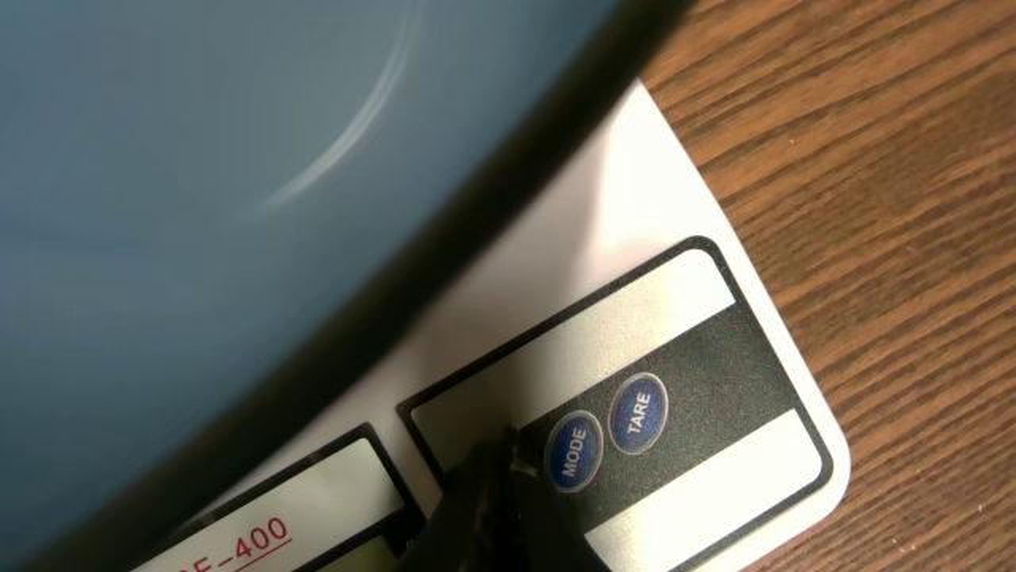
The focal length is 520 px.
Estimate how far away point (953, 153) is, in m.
0.12
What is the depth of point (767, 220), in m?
0.12
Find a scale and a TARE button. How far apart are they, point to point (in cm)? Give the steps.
Scale: at (605, 342), depth ~ 9.8 cm
TARE button: at (637, 421), depth ~ 9.8 cm
Difference in the image plane ~ 1.6 cm
Depth difference = 9.8 - 9.8 = 0.0 cm
Straight-line distance = sqrt(difference in the image plane**2 + depth difference**2) = sqrt(1.6**2 + 0.0**2) = 1.6 cm
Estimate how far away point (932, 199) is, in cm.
12.1
